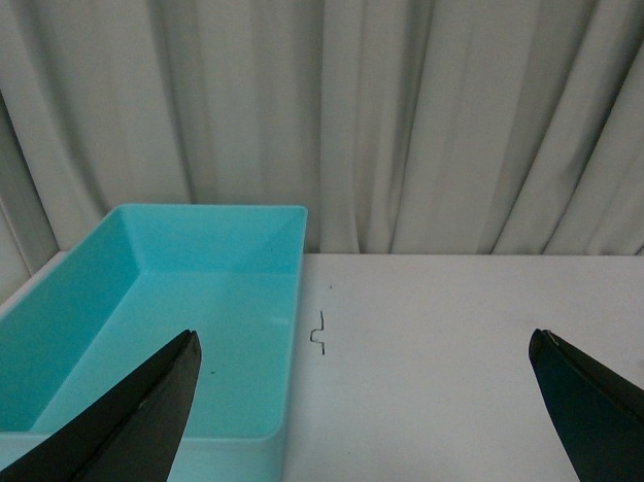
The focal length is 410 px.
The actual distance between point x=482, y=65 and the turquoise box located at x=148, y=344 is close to 479 mm.
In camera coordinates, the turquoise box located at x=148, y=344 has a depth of 447 mm.
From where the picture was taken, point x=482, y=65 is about 454 mm away.
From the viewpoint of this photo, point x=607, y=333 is 480 mm away.
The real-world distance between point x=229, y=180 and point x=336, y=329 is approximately 237 mm.
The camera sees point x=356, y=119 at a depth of 491 mm.
